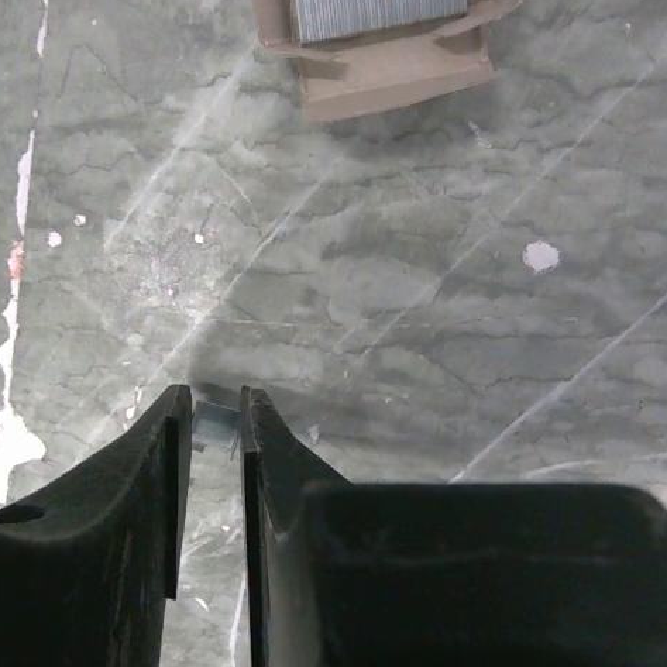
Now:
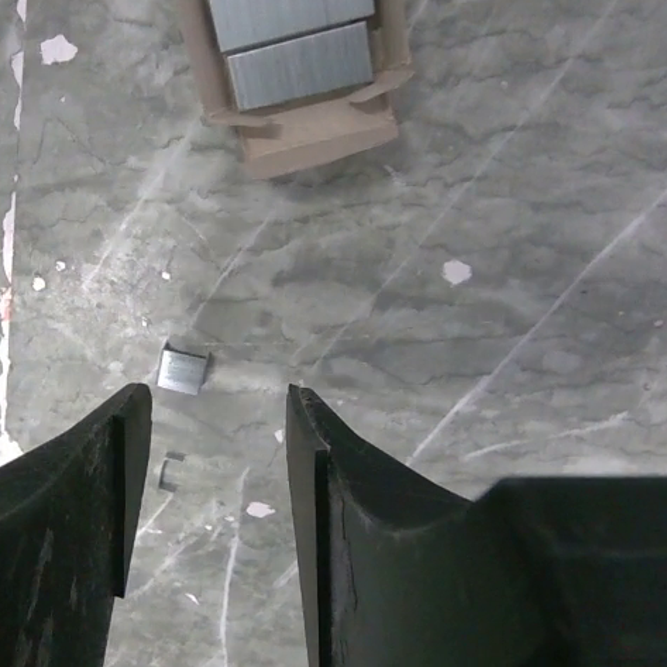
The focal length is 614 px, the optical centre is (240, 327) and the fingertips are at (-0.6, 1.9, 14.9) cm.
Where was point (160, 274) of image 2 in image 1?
[192, 236]
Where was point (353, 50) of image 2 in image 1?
out of view
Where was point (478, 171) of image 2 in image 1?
[582, 135]
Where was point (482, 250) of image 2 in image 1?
[577, 231]
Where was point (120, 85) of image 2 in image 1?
[162, 7]
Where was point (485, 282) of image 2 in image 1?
[576, 271]
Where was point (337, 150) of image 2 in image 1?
[415, 93]
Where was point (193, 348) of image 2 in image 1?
[224, 325]
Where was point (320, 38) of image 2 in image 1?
out of view
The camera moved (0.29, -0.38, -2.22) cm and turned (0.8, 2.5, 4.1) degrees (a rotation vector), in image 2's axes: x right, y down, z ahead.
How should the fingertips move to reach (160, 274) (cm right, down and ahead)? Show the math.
Match in image 1: (192, 236)
Lens distortion: small
Corrected for the turn = (192, 236) rotated by (-0.8, -2.5, -4.1) degrees = (159, 249)
Parallax in y = 249 − 274 = -25 px
Pixels from centre = 249 − 327 = -78 px
Depth = (focal length × move down − pixels from centre × move ahead) ÷ parallax = (614 × (-0.38) − (-78) × (-2.22)) ÷ (-25) = (-233.32 − 173.16) ÷ (-25) = -406.48 ÷ (-25) = 16.3 cm
Right of the camera = (x − centre x) × depth ÷ focal length = (160 − 240) × 16.3 ÷ 614 = -2.1 cm
Down from the camera = (y − centre y) × depth ÷ focal length = (274 − 327) × 16.3 ÷ 614 = -1.4 cm
Offset = (right, down, depth) − fingertips = (-2.1, -1.4, 16.3) − (-0.6, 1.9, 14.9) = (-1.5, -3.3, 1.4) cm
If I closed now, would that point be between the fingertips? no
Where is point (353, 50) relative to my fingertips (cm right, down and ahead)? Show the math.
Match in image 1: out of view, so can't triangulate
Depth ≈ 13.3 cm
Right of the camera = (x − centre x) × depth ÷ focal length = (353 − 240) × 13.3 ÷ 614 = 2.4 cm
Down from the camera = (y − centre y) × depth ÷ focal length = (50 − 327) × 13.3 ÷ 614 = -6.0 cm
Offset = (right, down, depth) − fingertips = (2.4, -6.0, 13.3) − (-0.6, 1.9, 14.9) = (3.0, -7.9, -1.6) cm
If I closed now, would that point be between the fingertips? no
